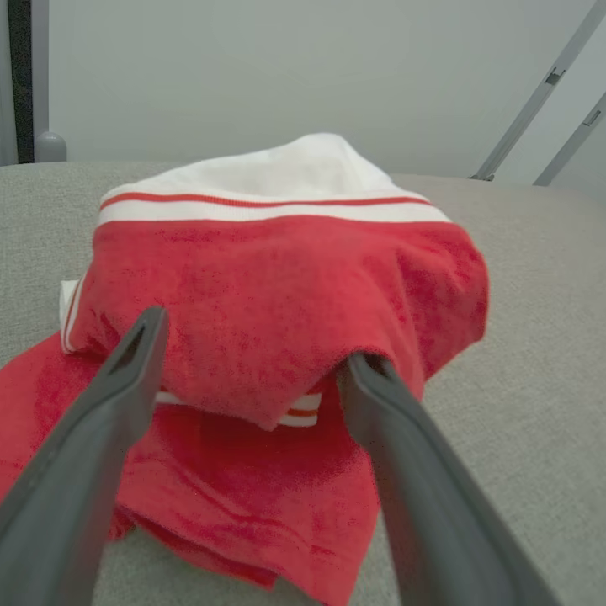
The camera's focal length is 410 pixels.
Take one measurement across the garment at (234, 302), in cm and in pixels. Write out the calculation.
Actual span ≈ 17.1 cm
Endpoints: (115, 538), (319, 135)
Span in pixels = √((319 − 115)² + (538 − 135)²) = 452 px
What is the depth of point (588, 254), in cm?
43.3
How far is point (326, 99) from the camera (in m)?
0.71
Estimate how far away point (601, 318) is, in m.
0.34
